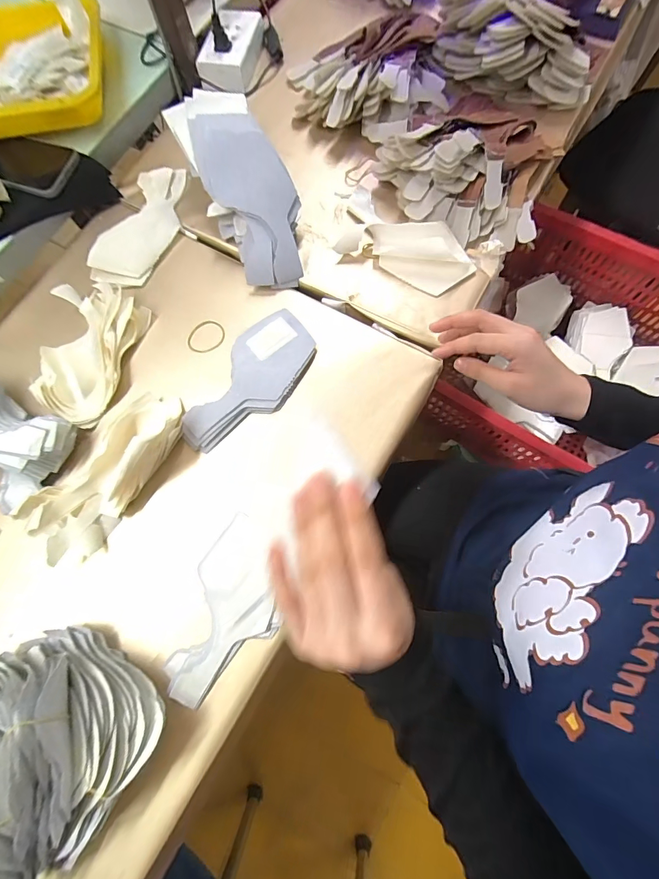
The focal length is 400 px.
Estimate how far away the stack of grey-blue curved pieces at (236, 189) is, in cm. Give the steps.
Edges: (196, 90), (296, 286)
True size ≈ 27.8 cm
Size in the image = √((296 − 196)² + (286 − 90)²) = 220 px
Distance = focal length × true size / size in the image = 400 × 27.8 / 220 = 50.5 cm
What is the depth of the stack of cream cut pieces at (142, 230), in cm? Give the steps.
Edges: (182, 169), (106, 283)
True size ≈ 18.4 cm
Size in the image = √((182 − 106)² + (283 − 169)²) = 137 px
Distance = focal length × true size / size in the image = 400 × 18.4 / 137 = 53.7 cm
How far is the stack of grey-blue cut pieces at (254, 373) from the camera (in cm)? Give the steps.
Edges: (296, 319), (204, 453)
True size ≈ 19.3 cm
Size in the image = √((296 − 204)² + (453 − 319)²) = 163 px
Distance = focal length × true size / size in the image = 400 × 19.3 / 163 = 47.4 cm
